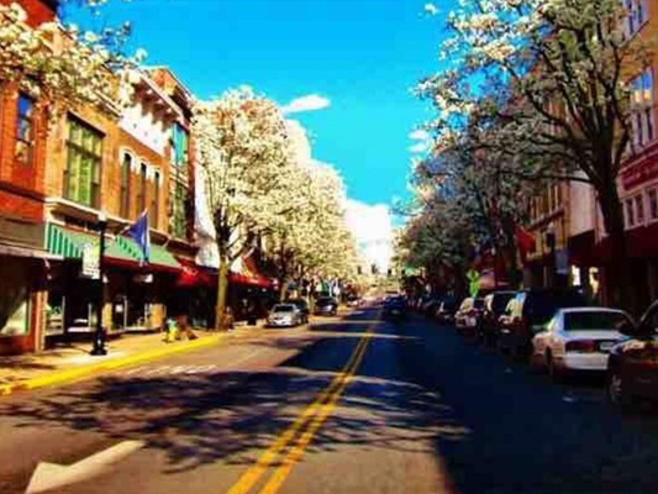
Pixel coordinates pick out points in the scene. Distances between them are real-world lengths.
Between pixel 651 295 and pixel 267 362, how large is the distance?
1572cm

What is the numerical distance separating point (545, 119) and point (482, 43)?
305 centimetres

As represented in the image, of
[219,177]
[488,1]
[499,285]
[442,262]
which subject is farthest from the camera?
[442,262]

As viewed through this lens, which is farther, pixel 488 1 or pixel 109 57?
pixel 488 1

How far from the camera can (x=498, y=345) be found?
1047 inches

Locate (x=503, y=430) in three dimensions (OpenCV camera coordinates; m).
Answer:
(2.22, 2.34, 10.47)

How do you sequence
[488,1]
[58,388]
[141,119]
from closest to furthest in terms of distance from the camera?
[58,388] < [488,1] < [141,119]

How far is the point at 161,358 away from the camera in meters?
25.9

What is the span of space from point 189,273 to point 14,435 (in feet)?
104

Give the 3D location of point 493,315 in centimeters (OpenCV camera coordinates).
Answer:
(574, 240, 2867)

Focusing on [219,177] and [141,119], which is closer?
[141,119]

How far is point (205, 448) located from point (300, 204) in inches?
1605

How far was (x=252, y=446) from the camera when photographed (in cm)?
941

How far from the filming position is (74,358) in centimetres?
2352

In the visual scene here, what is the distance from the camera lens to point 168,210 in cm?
4287

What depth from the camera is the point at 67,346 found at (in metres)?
28.8

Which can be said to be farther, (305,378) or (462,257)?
(462,257)

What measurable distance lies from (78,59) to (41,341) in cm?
1535

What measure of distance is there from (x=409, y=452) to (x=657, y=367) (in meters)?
3.89

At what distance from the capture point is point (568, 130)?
21.7m

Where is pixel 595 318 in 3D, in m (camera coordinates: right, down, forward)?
(5.49, 1.46, 16.83)

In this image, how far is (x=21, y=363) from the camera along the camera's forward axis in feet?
71.9

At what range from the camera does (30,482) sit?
7784 millimetres
